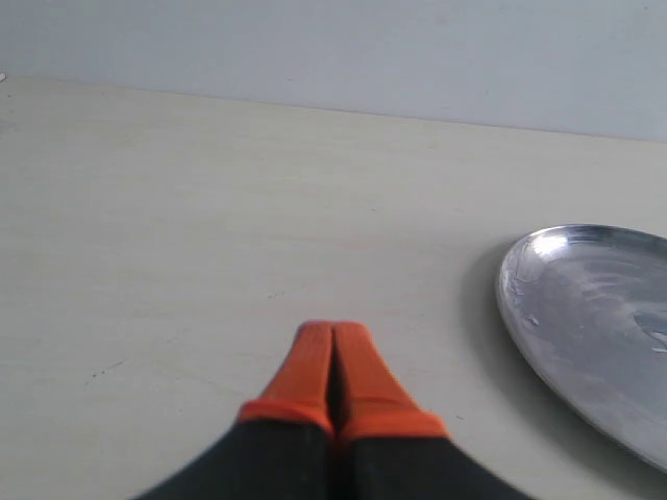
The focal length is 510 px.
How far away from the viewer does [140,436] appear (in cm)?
27.3

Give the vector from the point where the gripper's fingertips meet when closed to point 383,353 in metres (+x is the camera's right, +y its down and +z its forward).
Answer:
(0.032, 0.051, 0.217)

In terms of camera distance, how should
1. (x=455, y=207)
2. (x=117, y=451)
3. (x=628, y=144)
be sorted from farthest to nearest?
(x=628, y=144) → (x=455, y=207) → (x=117, y=451)

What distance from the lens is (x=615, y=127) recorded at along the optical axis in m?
0.683

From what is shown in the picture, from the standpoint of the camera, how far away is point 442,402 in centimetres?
31.2

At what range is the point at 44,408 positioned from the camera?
27.9 cm

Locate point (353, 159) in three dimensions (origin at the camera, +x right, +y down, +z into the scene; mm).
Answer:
(24, -73, 554)

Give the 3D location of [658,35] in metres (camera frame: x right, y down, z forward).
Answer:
(0.388, -0.227, 0.615)

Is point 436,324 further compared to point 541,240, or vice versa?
point 541,240

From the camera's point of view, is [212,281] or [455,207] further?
[455,207]

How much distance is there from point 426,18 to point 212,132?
28.0 centimetres

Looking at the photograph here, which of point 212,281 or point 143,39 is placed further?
point 143,39

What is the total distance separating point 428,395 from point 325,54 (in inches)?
17.17

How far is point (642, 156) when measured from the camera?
64.8cm

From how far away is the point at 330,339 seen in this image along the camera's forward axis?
0.107 metres

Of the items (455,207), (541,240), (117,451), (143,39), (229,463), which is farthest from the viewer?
(143,39)

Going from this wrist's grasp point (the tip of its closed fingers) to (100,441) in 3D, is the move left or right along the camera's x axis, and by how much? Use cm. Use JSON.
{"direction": "left", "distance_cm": 12.1}

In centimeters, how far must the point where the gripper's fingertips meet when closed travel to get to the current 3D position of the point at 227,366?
21.2

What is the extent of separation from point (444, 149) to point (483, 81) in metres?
0.114

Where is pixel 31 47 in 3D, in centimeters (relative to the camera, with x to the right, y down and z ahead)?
(-34.3, -20.6, 59.4)

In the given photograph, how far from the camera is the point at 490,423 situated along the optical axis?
30.4cm

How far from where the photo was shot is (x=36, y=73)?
0.613 meters

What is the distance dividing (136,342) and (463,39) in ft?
1.641

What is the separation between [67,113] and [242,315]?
35.6cm

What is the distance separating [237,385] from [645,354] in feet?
0.925

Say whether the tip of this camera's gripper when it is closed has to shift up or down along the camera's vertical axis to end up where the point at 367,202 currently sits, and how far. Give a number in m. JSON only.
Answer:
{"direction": "up", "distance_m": 0.055}

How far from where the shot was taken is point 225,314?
348 millimetres
